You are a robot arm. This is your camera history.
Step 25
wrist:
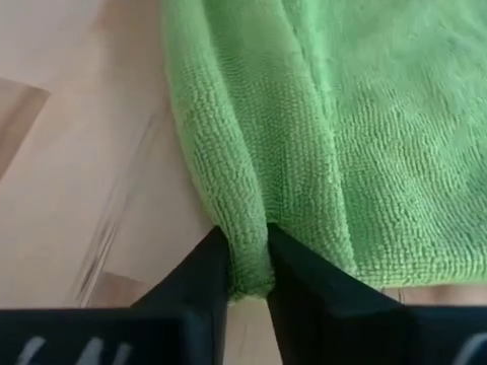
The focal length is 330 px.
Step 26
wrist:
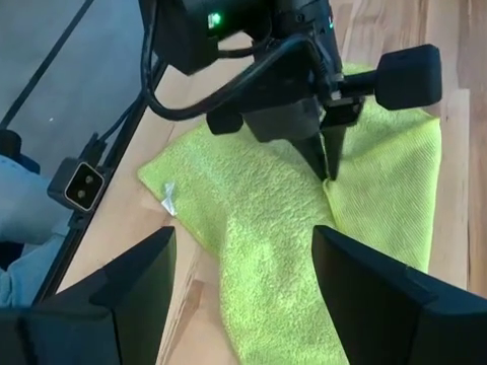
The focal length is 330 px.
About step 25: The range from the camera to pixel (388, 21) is 14.9 cm.
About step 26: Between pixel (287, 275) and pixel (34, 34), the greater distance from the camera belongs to pixel (34, 34).
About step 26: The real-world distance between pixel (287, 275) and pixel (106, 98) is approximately 149.1 cm.
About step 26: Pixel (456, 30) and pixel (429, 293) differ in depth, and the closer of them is pixel (429, 293).
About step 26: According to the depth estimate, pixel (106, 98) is 152.5 cm from the camera.
